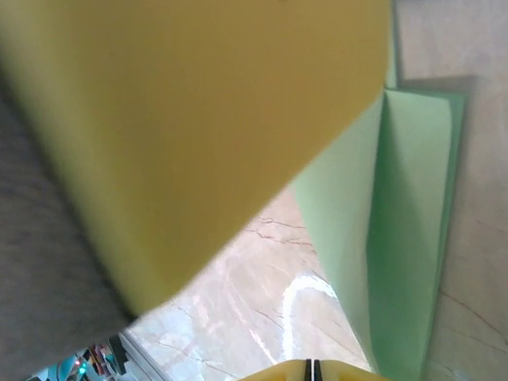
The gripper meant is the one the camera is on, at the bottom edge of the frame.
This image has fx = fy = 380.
If I'm the end effector, what's the offset to the paper plane at pixel 409,242 from my fingertips? (in mm) Number only. Positive means right and up and forward. (+19, +37, +2)
